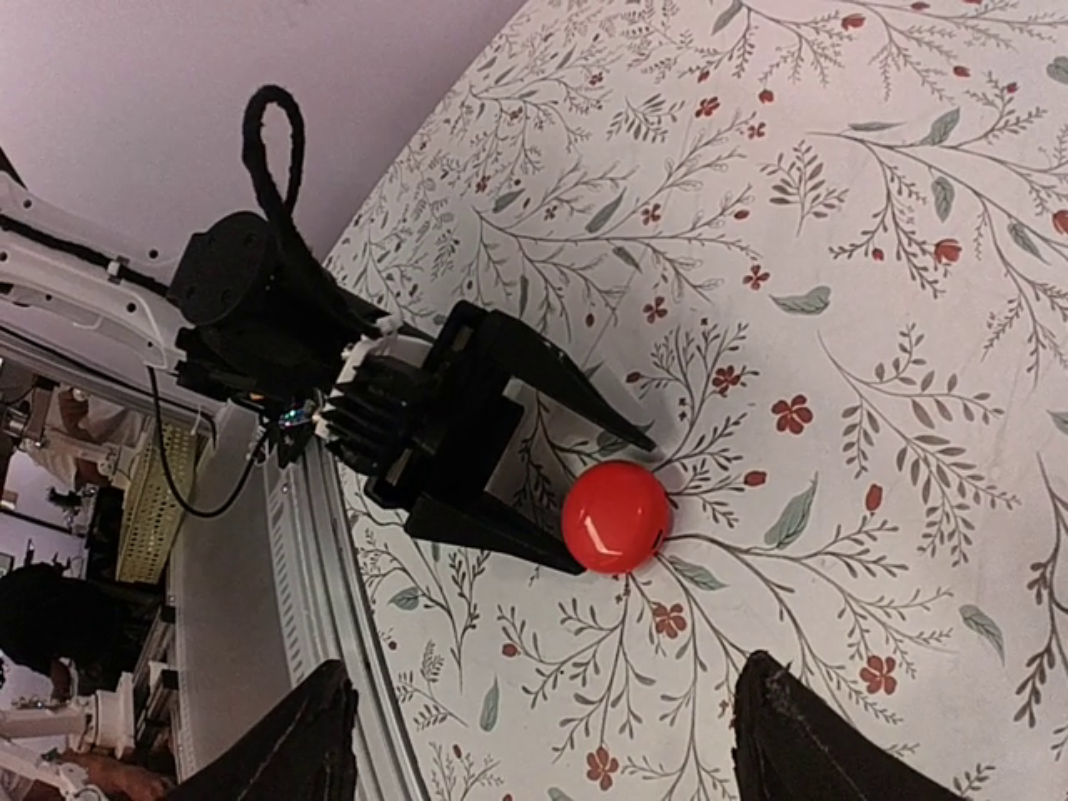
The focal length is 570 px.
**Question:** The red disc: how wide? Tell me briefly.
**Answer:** I'd estimate 4.6cm.

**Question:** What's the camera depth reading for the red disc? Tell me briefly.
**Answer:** Somewhere near 22.5cm.

